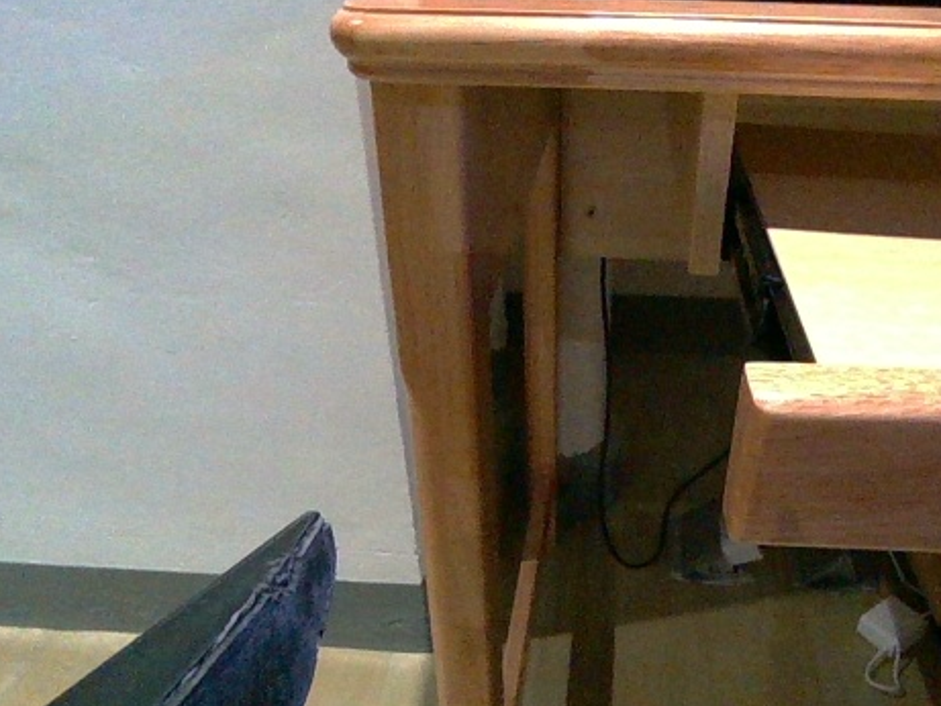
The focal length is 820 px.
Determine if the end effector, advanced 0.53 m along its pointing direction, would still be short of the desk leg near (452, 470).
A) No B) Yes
A
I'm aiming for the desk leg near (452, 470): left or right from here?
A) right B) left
B
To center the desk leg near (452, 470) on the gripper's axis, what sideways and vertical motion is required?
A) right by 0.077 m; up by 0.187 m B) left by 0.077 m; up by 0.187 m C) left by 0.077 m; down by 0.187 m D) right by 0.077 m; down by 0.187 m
C
